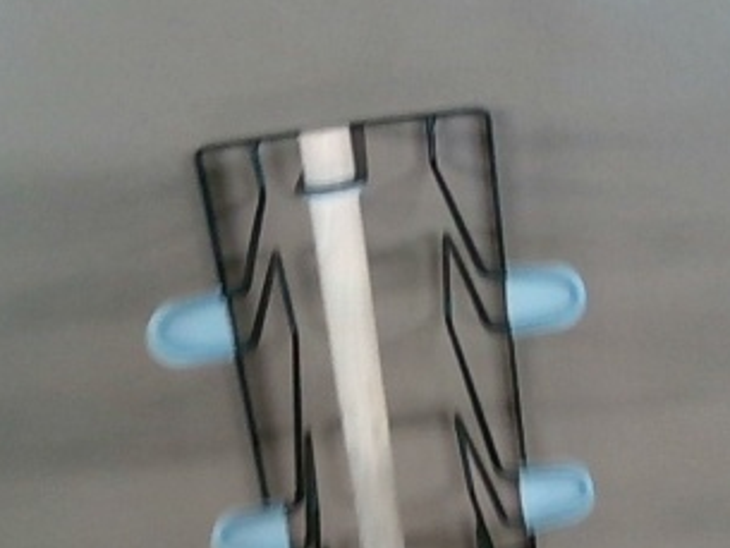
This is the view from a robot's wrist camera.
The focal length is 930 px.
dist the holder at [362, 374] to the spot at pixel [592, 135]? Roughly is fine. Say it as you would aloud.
Two hundred eight millimetres
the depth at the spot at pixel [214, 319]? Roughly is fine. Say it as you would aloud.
Two hundred eighty-one millimetres
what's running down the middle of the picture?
a long whitish strip
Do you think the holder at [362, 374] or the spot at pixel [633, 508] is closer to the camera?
The holder at [362, 374]
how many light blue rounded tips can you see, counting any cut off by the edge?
there are four light blue tips.
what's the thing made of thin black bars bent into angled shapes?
it's a black wire rack.
